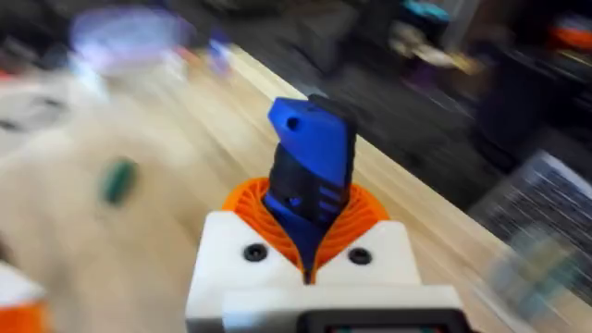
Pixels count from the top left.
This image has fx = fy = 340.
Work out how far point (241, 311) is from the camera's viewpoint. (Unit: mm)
89
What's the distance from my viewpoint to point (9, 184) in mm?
502
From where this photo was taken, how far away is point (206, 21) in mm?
3330
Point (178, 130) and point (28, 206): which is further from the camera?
point (178, 130)
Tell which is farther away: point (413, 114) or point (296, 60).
point (296, 60)
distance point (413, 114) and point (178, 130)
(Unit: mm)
2212
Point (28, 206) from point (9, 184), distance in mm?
62
